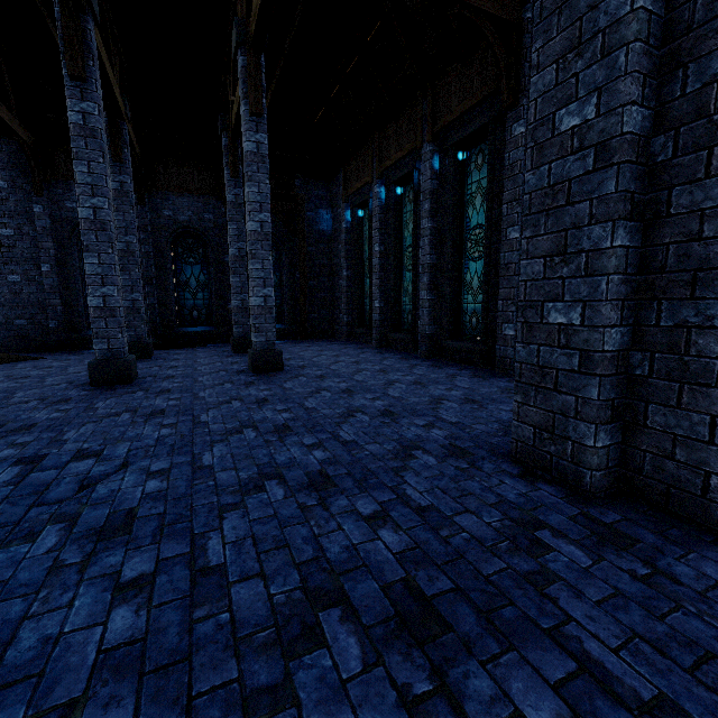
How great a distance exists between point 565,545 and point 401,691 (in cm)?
143

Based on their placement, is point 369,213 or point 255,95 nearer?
point 255,95

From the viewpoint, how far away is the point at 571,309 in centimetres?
284

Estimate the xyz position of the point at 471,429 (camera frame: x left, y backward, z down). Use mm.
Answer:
(-1386, -4414, 862)

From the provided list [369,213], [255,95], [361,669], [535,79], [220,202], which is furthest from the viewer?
[220,202]

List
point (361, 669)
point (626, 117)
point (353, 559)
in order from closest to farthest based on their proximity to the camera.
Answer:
point (361, 669)
point (353, 559)
point (626, 117)

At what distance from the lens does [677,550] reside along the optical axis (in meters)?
2.22

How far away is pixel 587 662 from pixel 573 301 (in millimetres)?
2287

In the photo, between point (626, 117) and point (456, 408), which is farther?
point (456, 408)

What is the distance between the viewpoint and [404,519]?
8.39 feet

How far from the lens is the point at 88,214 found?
668 cm

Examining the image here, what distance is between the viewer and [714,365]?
230cm

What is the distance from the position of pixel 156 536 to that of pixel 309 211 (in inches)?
617

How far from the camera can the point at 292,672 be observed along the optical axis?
1.50 metres

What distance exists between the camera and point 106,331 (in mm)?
7016

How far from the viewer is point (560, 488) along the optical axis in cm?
297

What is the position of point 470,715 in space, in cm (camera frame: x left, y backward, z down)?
(-42, -134, 133)

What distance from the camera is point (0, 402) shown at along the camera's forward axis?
233 inches

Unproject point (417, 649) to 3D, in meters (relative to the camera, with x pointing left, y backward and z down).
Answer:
(-0.26, -1.60, 1.29)

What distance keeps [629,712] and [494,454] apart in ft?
7.76

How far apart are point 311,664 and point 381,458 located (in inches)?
84.0

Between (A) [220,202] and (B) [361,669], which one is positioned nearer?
(B) [361,669]

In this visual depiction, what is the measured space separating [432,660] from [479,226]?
350 inches
